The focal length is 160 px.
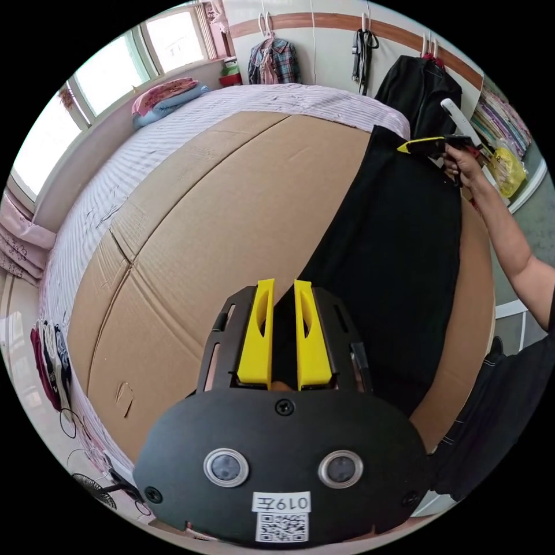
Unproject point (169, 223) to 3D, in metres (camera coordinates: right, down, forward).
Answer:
(-0.308, -0.166, 0.381)

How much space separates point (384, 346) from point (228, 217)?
0.431 meters

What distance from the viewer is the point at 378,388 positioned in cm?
22.3

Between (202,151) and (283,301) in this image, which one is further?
(202,151)

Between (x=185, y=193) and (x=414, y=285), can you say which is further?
(x=185, y=193)

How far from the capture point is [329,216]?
0.333 metres

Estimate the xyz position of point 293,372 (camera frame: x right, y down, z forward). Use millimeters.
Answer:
(24, 149, 245)

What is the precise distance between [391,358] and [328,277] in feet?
0.639

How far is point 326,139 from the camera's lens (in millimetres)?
430

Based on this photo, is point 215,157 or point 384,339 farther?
point 215,157

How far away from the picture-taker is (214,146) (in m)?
0.479

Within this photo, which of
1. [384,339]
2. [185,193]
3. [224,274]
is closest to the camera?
[384,339]

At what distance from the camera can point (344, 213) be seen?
31.5cm

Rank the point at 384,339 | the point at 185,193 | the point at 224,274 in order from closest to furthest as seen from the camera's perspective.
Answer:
the point at 384,339 < the point at 224,274 < the point at 185,193

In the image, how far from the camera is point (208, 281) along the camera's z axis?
12.62 inches

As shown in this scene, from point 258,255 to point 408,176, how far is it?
524 millimetres

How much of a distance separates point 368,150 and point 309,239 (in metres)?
0.411

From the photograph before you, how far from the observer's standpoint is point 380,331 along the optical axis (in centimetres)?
25.4

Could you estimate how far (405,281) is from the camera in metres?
0.270

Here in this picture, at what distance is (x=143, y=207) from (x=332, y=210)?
0.619 m

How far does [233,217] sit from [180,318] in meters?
0.259

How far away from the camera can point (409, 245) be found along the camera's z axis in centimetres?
28.8

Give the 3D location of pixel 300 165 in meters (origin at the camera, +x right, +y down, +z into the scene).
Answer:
(0.063, -0.333, 0.393)
